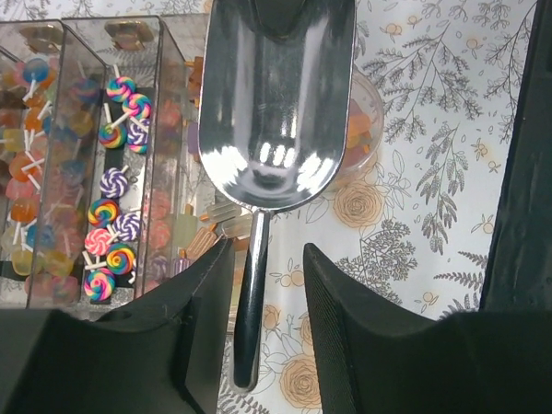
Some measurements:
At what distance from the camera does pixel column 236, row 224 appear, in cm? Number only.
29.9
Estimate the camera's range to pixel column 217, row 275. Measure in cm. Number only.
11.0
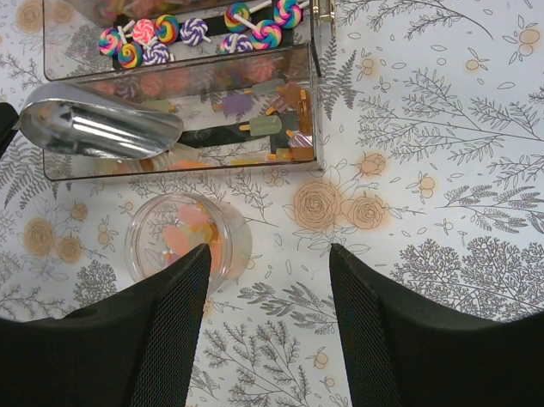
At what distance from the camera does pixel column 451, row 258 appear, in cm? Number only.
25.8
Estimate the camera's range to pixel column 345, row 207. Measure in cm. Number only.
27.8
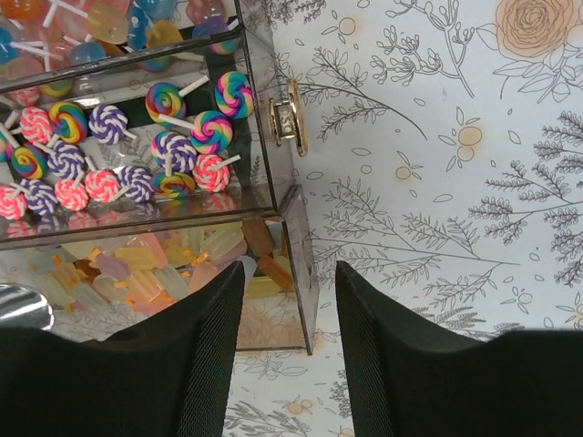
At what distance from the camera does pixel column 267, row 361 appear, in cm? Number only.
27.6
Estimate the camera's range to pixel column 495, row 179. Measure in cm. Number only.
21.1
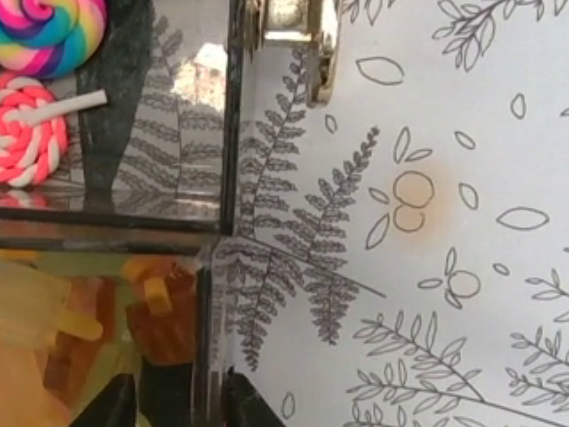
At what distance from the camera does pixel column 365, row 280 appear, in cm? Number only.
16.3
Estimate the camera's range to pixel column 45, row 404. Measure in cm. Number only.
13.4
